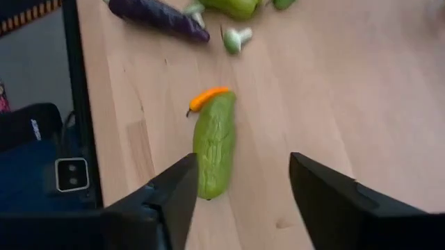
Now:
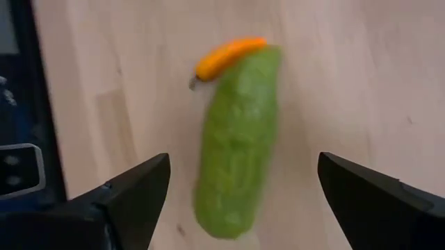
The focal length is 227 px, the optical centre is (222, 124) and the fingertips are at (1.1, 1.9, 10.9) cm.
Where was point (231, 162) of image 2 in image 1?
[208, 151]
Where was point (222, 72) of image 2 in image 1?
[202, 106]
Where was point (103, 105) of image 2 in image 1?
[131, 131]
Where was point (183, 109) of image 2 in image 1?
[182, 129]
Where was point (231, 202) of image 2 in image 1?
[209, 173]
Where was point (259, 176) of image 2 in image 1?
[226, 159]
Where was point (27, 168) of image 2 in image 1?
[80, 173]
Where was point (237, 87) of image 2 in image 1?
[210, 113]
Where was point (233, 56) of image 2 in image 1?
[209, 97]
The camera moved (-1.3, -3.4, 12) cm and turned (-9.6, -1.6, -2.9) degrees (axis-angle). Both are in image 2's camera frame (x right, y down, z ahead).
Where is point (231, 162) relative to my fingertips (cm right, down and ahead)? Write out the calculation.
Match in image 1: (208, 151)
Lens distortion: small
With the camera's turn undone = (208, 151) rotated by (9.6, 1.6, 2.9) degrees = (214, 112)
Disparity in y = 112 − 162 = -50 px
Pixels from centre = 112 − 124 = -12 px
Depth = (focal length × move down − pixels from centre × move ahead) / disparity = (227 × (-3.4) − (-12) × 12) / (-50) = (-771.8 − (-144)) / (-50) = -627.8 / (-50) = 12.6 cm
Right of the camera = (x − centre x) × depth / focal length = (231 − 222) × 12.6 / 227 = 0.5 cm
Down from the camera = (y − centre y) × depth / focal length = (162 − 124) × 12.6 / 227 = 2.1 cm
Offset = (right, down, depth) − fingertips = (0.5, 2.1, 12.6) − (1.1, 1.9, 10.9) = (-0.6, 0.2, 1.7) cm
Between the fingers? maybe
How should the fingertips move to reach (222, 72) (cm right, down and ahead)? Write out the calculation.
Match in image 1: (202, 106)
Lens distortion: small, but the parallax is too slight for a reliable depth
Depth ≈ 16.1 cm
Right of the camera = (x − centre x) × depth / focal length = (222 − 222) × 16.1 / 227 = 0.0 cm
Down from the camera = (y − centre y) × depth / focal length = (72 − 124) × 16.1 / 227 = -3.7 cm
Offset = (right, down, depth) − fingertips = (0.0, -3.7, 16.1) − (1.1, 1.9, 10.9) = (-1.1, -5.6, 5.2) cm
Between the fingers? no
